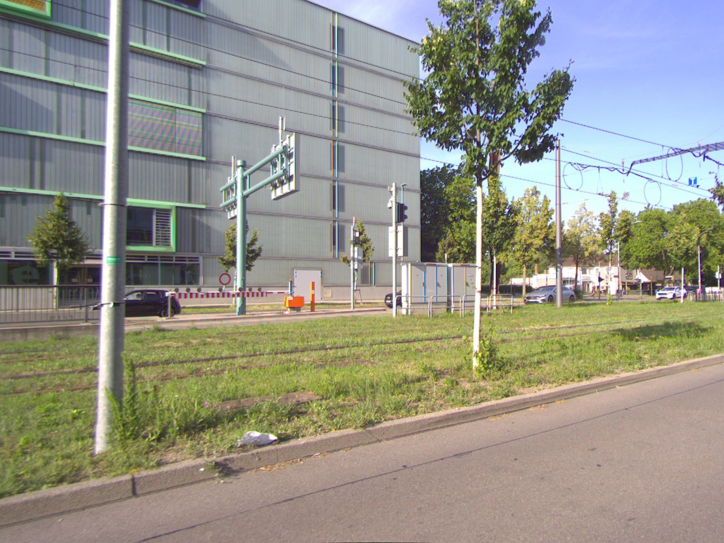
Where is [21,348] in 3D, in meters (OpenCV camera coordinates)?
(-7.03, 1.53, 9.50)

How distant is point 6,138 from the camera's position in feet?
95.7

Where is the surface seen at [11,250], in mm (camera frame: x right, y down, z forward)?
(-22196, -1317, 29149)

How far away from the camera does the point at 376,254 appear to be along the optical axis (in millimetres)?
44024

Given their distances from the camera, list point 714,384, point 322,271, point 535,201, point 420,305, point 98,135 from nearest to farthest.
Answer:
point 98,135 < point 714,384 < point 420,305 < point 322,271 < point 535,201

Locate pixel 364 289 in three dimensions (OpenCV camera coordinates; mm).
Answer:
(234, 1666, 43074)

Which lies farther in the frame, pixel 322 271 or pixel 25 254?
pixel 322 271

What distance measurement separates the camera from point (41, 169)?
30.0 meters

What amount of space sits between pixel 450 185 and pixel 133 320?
125 ft

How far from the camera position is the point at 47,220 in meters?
25.4

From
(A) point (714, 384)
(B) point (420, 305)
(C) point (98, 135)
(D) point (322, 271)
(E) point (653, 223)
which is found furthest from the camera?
(E) point (653, 223)

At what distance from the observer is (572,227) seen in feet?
172

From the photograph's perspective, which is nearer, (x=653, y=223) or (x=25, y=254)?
(x=25, y=254)

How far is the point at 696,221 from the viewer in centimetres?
7305

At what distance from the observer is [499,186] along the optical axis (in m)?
21.6

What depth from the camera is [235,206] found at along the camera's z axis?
22.8 metres

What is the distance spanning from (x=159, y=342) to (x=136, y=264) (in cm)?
2556

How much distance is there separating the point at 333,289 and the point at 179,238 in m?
13.7

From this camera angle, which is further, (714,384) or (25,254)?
(25,254)

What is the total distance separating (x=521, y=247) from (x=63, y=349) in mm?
43588

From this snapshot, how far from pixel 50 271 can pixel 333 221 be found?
21.6m

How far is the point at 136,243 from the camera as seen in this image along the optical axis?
32.2 meters

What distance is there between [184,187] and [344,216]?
14032 millimetres
